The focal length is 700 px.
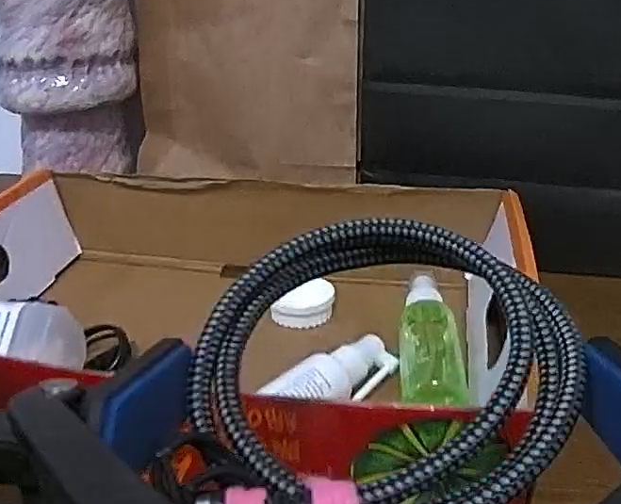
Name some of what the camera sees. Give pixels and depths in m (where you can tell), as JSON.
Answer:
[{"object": "white spray bottle", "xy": [335, 366], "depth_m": 0.334}, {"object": "box", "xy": [514, 219], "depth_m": 0.376}, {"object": "green bottle", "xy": [432, 338], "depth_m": 0.349}, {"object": "coiled grey braided cable", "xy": [485, 431]}, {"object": "white lid", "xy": [303, 306]}, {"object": "clear labelled bottle", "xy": [8, 329]}]

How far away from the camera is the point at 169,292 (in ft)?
1.498

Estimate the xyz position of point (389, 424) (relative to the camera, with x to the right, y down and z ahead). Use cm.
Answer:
(2.6, 5.9, 23.4)

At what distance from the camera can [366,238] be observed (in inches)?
6.30

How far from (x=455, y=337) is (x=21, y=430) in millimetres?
288

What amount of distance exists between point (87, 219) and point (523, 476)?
0.426m

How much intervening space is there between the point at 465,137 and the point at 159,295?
22.7 centimetres

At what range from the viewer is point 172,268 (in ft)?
1.591

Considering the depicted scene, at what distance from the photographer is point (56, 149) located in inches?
22.44

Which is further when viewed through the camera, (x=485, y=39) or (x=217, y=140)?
(x=217, y=140)

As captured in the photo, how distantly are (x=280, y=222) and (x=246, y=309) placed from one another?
0.307 m

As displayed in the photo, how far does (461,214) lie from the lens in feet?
1.408

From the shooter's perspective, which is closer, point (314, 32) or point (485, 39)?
point (485, 39)

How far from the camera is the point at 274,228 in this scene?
461 mm

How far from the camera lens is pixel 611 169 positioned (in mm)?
432

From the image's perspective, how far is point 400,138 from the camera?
471 mm

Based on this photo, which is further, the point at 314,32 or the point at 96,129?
the point at 96,129

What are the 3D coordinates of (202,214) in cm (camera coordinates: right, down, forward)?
(-7.3, -2.5, 46.8)
